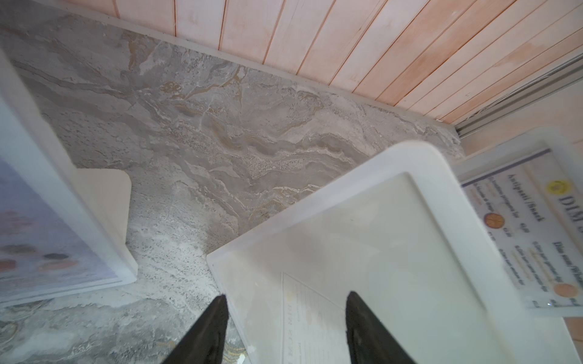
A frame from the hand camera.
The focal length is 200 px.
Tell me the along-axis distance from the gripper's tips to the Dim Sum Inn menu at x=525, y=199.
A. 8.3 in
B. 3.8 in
B
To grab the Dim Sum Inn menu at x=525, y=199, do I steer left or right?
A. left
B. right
B
